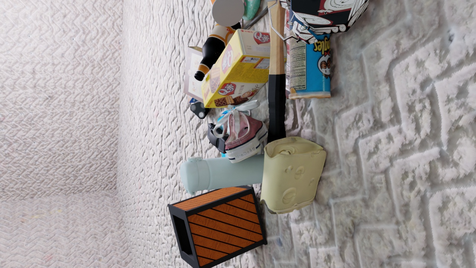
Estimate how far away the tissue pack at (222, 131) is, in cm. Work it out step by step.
Opposite edges: (255, 100), (222, 157)
Actual size across the view ≈ 16.4 cm
Size in the image = √((255 - 222)² + (157 - 100)²) = 66 px
Focal length ≈ 340 px
Distance from the camera = focal length · actual size / size in the image = 340 · 16.4 / 66 = 84.5 cm
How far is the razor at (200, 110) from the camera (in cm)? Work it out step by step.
Opposite edges: (190, 100), (206, 115)
Actual size across the view ≈ 6.9 cm
Size in the image = √((206 - 190)² + (115 - 100)²) = 22 px
Distance from the camera = focal length · actual size / size in the image = 340 · 6.9 / 22 = 106.6 cm
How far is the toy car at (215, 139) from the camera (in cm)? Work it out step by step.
Opposite edges: (208, 123), (224, 153)
Actual size across the view ≈ 8.3 cm
Size in the image = √((224 - 208)² + (153 - 123)²) = 34 px
Distance from the camera = focal length · actual size / size in the image = 340 · 8.3 / 34 = 83.0 cm
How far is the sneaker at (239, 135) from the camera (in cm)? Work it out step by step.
Opposite edges: (224, 149), (267, 130)
Actual size across the view ≈ 9.6 cm
Size in the image = √((267 - 224)² + (149 - 130)²) = 47 px
Distance from the camera = focal length · actual size / size in the image = 340 · 9.6 / 47 = 69.4 cm
